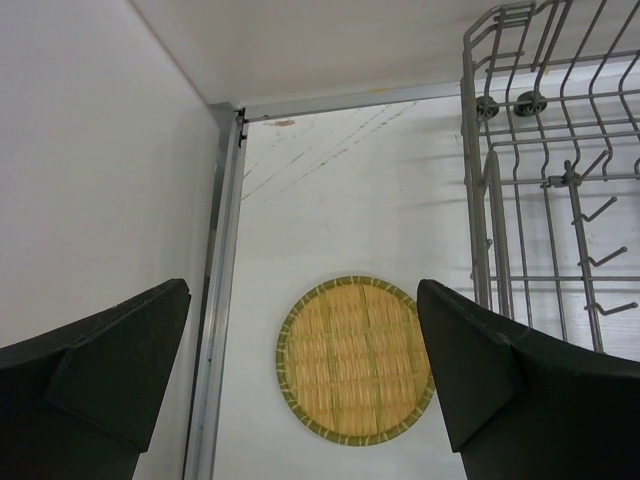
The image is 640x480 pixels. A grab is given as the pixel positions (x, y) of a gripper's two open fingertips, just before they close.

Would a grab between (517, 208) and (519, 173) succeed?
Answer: No

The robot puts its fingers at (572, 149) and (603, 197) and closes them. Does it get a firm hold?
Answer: Yes

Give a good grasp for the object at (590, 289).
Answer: [[568, 153], [605, 194]]

